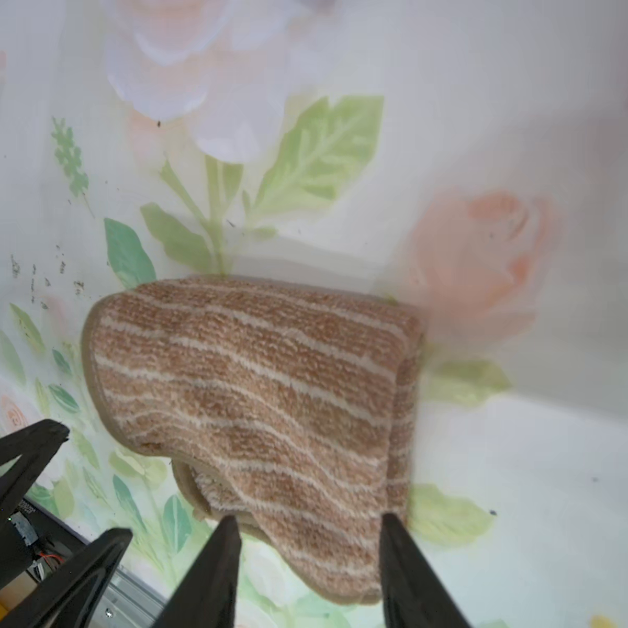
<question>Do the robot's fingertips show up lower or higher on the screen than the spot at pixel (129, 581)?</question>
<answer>higher</answer>
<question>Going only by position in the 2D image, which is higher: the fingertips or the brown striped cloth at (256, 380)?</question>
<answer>the brown striped cloth at (256, 380)</answer>
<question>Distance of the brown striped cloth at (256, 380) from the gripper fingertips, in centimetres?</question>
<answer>approx. 4.2 cm</answer>
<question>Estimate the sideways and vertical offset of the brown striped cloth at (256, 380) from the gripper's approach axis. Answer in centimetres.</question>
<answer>1.8 cm to the left / 2.1 cm up</answer>
